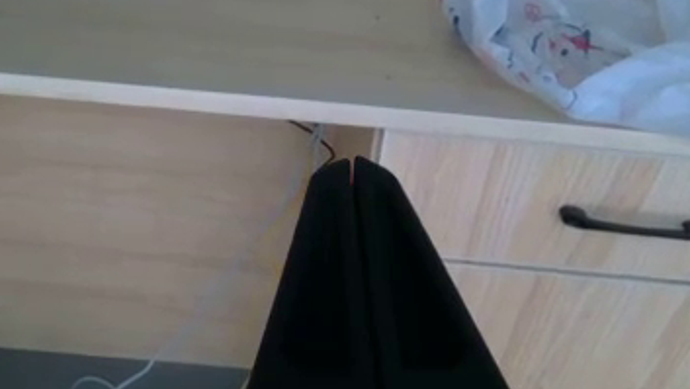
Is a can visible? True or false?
False
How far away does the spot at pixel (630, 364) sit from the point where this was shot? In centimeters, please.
Approximately 68.1 cm
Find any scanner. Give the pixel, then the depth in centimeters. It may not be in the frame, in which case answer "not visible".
not visible
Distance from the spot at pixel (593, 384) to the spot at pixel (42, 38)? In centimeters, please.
Approximately 64.5 cm
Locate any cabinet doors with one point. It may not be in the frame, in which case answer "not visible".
(659, 329)
